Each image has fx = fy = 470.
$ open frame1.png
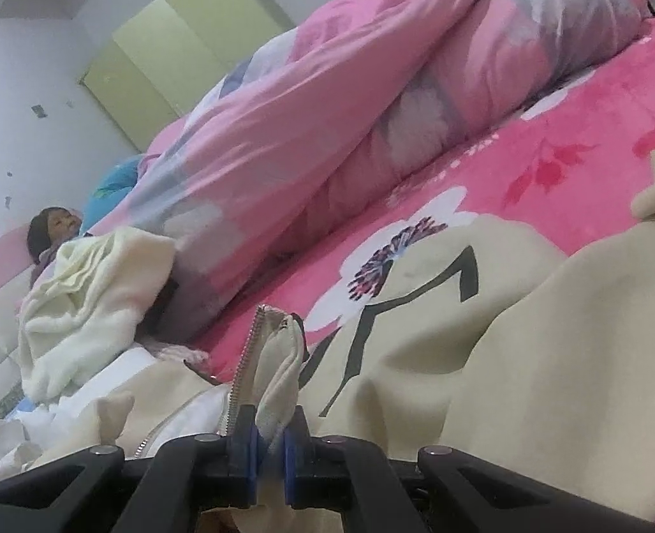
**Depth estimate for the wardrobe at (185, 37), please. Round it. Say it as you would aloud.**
Two hundred five centimetres.

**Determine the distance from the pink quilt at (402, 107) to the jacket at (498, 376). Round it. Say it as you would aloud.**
Fifty-seven centimetres.

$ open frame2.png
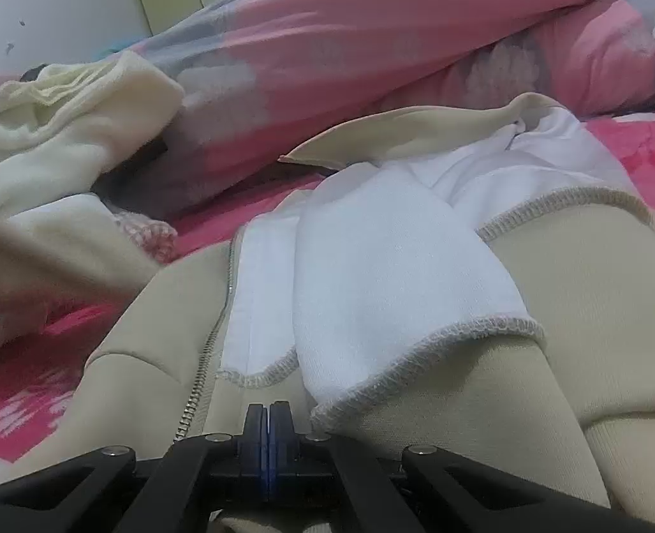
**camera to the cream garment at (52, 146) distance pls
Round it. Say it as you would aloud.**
Forty-four centimetres.

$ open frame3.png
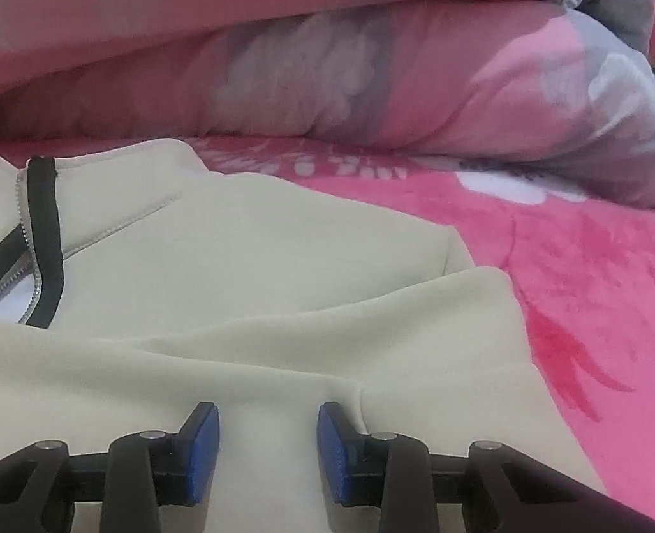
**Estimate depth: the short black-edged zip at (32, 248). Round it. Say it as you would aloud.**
Nineteen centimetres.

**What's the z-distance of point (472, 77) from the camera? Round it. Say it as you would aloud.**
Thirty-six centimetres.

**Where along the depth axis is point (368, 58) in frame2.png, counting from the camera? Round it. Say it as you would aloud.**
Fifty-four centimetres.

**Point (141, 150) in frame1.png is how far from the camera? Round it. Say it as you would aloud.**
Two hundred twenty-nine centimetres.

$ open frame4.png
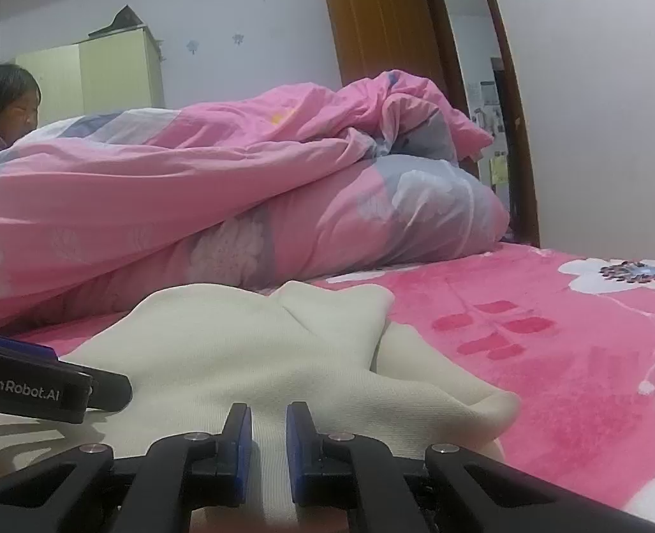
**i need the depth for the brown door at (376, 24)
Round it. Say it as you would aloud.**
Two hundred forty centimetres.

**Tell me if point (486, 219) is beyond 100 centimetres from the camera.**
Nope.

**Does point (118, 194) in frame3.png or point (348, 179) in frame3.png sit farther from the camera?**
Point (348, 179) in frame3.png.

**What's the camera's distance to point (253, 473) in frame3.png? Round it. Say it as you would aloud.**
Twelve centimetres.

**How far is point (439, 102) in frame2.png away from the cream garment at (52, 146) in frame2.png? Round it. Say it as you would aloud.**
Forty-eight centimetres.

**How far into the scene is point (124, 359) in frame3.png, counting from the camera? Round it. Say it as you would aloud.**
Thirteen centimetres.

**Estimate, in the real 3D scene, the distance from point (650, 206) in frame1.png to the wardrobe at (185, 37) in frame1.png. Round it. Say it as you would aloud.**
Two hundred twenty-six centimetres.

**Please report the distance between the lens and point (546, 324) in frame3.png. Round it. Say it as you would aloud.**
Twenty-three centimetres.

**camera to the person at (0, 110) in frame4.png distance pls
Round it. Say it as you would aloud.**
Ninety-two centimetres.

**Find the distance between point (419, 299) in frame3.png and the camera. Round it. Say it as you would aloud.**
Nineteen centimetres.

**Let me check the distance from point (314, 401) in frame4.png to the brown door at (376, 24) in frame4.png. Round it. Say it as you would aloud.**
Two hundred sixty-five centimetres.

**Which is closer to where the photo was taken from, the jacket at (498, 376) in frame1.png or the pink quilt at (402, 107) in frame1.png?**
The jacket.

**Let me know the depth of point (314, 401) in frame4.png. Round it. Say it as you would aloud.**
Fifteen centimetres.

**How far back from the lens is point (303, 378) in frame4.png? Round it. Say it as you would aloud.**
Seventeen centimetres.

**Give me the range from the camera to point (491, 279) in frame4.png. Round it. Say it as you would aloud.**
Sixty-one centimetres.

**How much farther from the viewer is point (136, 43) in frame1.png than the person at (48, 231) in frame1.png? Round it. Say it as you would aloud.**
Sixty-eight centimetres.

